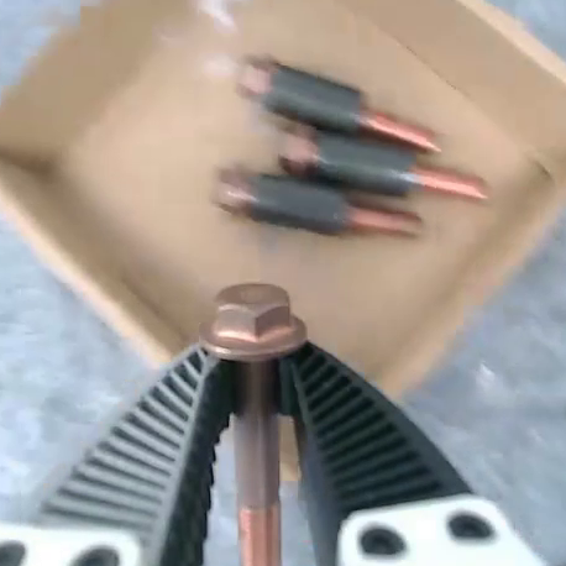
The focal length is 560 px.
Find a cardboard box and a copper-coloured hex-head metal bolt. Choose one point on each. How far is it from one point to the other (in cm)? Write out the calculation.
Cardboard box: pixel (98, 153), depth: about 20.4 cm
Copper-coloured hex-head metal bolt: pixel (304, 97), depth: about 18.7 cm
Difference across the image: about 7.6 cm
Depth difference = 20.4 - 18.7 = 1.7 cm
Distance = sqrt(difference across the image^2 + depth difference^2) = sqrt(7.6^2 + 1.7^2) = 7.8 cm
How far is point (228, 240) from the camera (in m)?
0.20
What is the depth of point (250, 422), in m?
0.12
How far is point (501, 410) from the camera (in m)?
0.20
